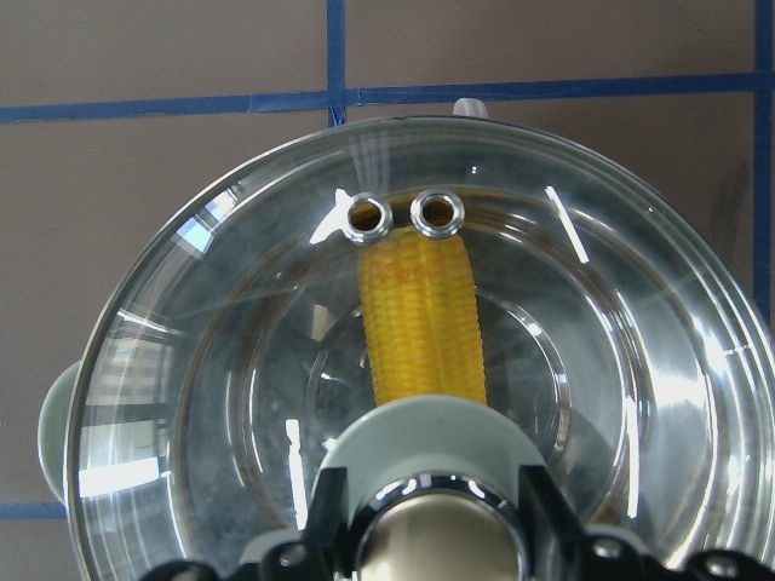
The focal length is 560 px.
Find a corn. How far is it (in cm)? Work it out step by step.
Pixel: (425, 317)
Endpoints: (363, 326), (477, 312)
Size in the image = √((477 - 363)² + (326 - 312)²) = 115 px
Physical size ≈ 4.9 cm
Distance = focal length × physical size / size in the image = 560 × 4.9 / 115 = 23.9 cm
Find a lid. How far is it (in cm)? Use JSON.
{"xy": [629, 363], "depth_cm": 25.7}
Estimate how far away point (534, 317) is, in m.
0.28
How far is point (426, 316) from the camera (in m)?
0.23
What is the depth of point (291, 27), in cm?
31.9
